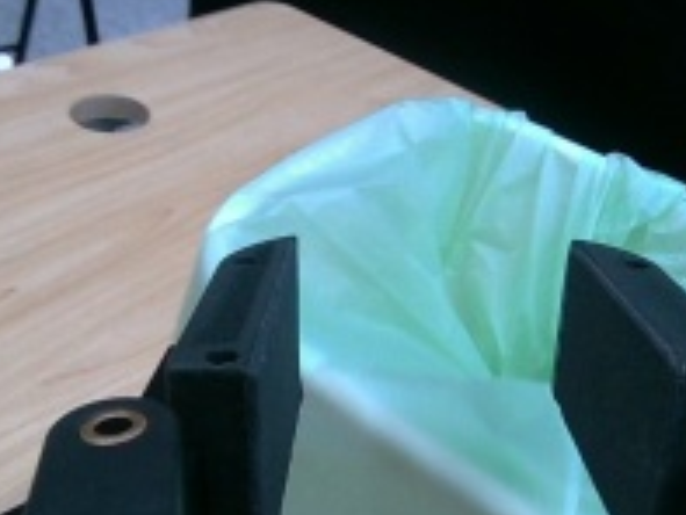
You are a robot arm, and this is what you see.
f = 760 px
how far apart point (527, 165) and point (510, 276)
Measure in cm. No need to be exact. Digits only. 3
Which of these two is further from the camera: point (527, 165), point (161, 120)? point (161, 120)
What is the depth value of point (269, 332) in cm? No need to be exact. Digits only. 8
